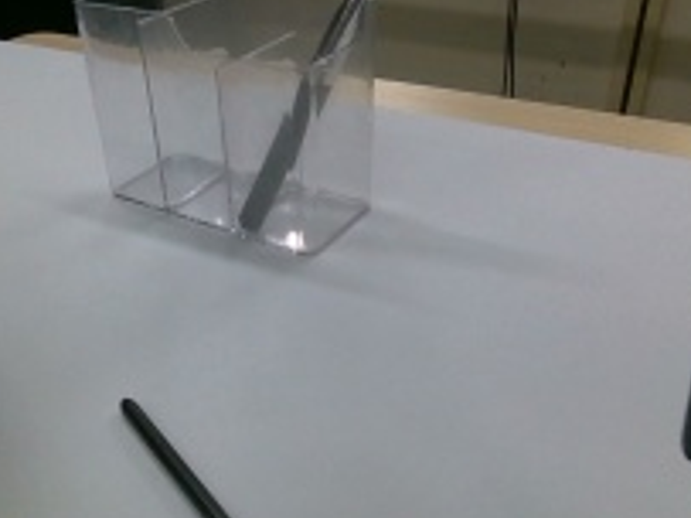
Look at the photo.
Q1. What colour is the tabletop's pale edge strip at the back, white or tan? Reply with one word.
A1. Tan

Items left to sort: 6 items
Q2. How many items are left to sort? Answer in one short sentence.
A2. There are 6 items left to sort.

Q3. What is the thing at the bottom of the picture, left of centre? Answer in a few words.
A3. A thin black stick, like a pen

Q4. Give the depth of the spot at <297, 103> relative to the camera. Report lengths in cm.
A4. Approximately 28.7cm.

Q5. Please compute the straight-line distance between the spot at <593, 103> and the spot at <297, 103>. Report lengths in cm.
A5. Approximately 135.6cm.

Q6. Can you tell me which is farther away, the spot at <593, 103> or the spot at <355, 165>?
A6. The spot at <593, 103>.

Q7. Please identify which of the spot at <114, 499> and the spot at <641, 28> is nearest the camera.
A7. The spot at <114, 499>.

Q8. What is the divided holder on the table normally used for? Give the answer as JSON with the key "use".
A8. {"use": "holding pens and other desk stationery"}

